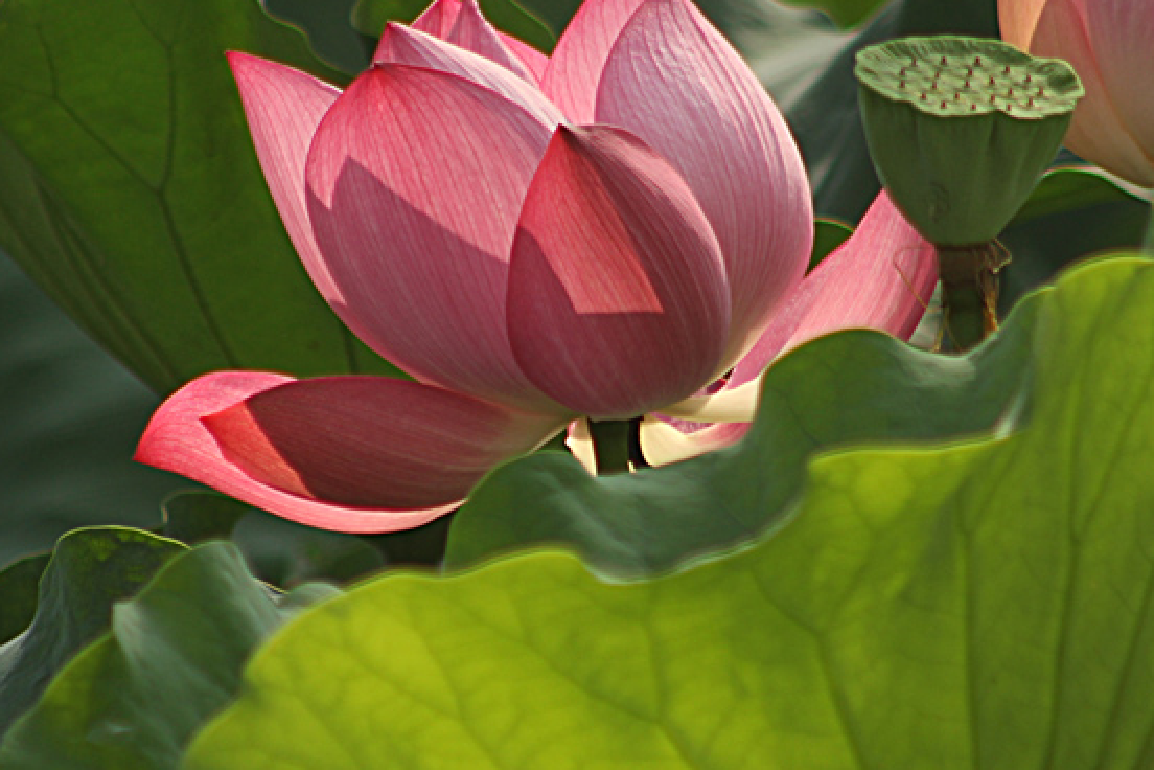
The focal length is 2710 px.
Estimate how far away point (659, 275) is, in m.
0.638
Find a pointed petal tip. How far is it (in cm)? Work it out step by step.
Location: (337, 446)
Edge pixels: (145, 434), (555, 429)
Apparent span = sqrt((555 - 145)^2 + (434 - 429)^2) = 410 px
Physical span: about 10.1 cm
Distance = focal length * physical span / apparent span = 2710 * 10.1 / 410 = 66.8 cm
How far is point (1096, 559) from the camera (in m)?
0.590
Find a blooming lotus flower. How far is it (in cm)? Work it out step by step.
Location: (525, 254)
Edge pixels: (143, 436), (801, 160)
Apparent span = sqrt((801 - 143)^2 + (436 - 160)^2) = 714 px
Physical span: about 17.2 cm
Distance = focal length * physical span / apparent span = 2710 * 17.2 / 714 = 65.3 cm
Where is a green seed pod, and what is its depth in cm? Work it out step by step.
Location: (962, 130)
Edge pixels: (862, 95), (1050, 162)
Apparent span = sqrt((1050 - 862)^2 + (162 - 95)^2) = 200 px
Physical span: about 4.7 cm
Distance = focal length * physical span / apparent span = 2710 * 4.7 / 200 = 63.7 cm
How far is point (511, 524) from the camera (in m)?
0.599
